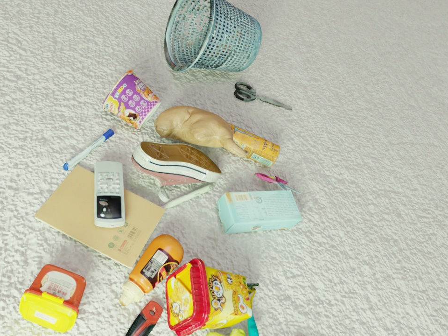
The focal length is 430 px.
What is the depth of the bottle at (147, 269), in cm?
77.5
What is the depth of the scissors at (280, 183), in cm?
97.3
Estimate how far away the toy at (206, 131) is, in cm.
94.4
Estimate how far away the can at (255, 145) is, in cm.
102.6
